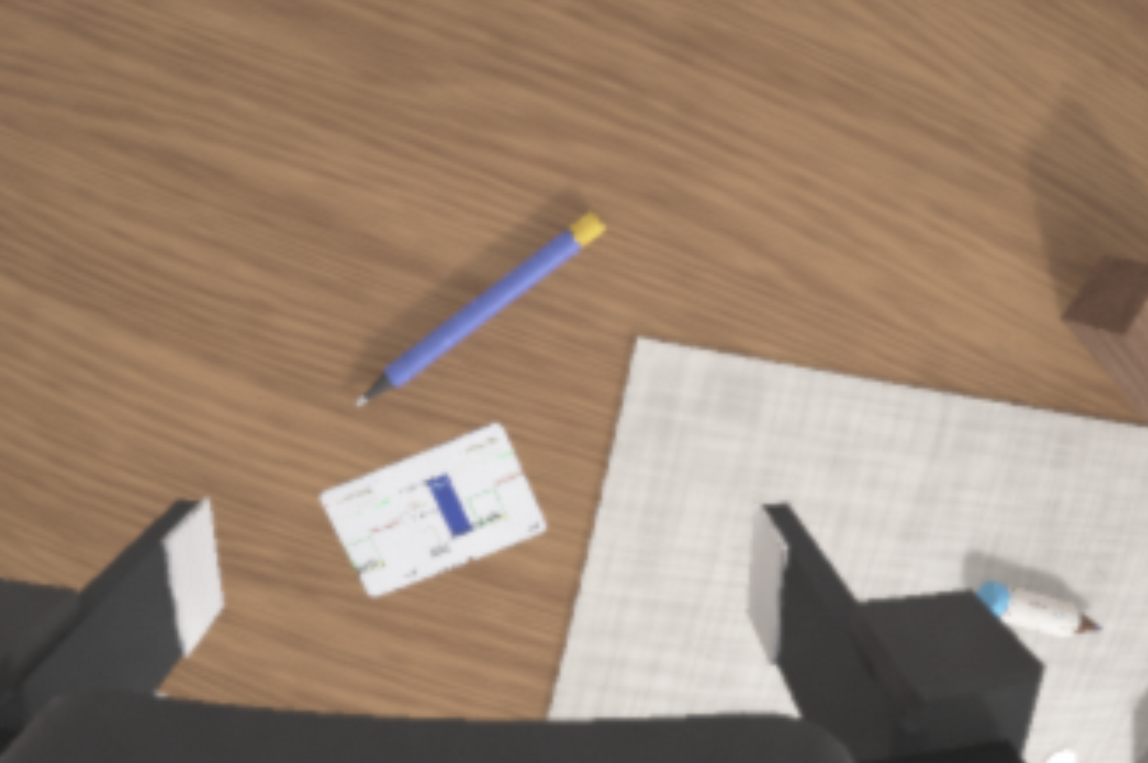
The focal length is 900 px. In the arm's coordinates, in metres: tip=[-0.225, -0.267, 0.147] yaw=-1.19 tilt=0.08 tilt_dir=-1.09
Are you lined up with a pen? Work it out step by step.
Pen: at (488, 306)
Where the gripper would land: (472, 314)
Offset right in the image ≈ 0.007 m
Offset up in the image ≈ 0.003 m
Image right, in the arm's axes = (cos(yaw), sin(yaw)) = (cos(-1.19), sin(-1.19)) = (0.372, -0.928)
Image up, in the arm's axes = (-sin(yaw), cos(yaw)) = (0.928, 0.372)
Move = offset right * image right + offset up * image up = 0.007 * (0.372, -0.928) + 0.003 * (0.928, 0.372) = (0.005, -0.005) m
Goal = tip + move = (-0.225, -0.267) + (0.005, -0.005) = (-0.220, -0.272) m
Distance to move = sqrt(0.005^2 + (-0.005)^2) = 0.007 m
Lined up (within 0.02 m)? 0.007 < 0.02, so yes
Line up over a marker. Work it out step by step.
Marker: at (1034, 610)
Where the gripper would land: (472, 314)
Offset right in the image ≈ 0.277 m
Offset up in the image ≈ -0.158 m
Image right, in the arm's axes = (cos(yaw), sin(yaw)) = (cos(-1.19), sin(-1.19)) = (0.372, -0.928)
Image up, in the arm's axes = (-sin(yaw), cos(yaw)) = (0.928, 0.372)
Move = offset right * image right + offset up * image up = 0.277 * (0.372, -0.928) + (-0.158) * (0.928, 0.372) = (-0.044, -0.316) m
Goal = tip + move = (-0.225, -0.267) + (-0.044, -0.316) = (-0.269, -0.583) m
Distance to move = sqrt((-0.044)^2 + (-0.316)^2) = 0.319 m
Lined up before moving (within 0.02 m)? 0.319 >= 0.02, so no
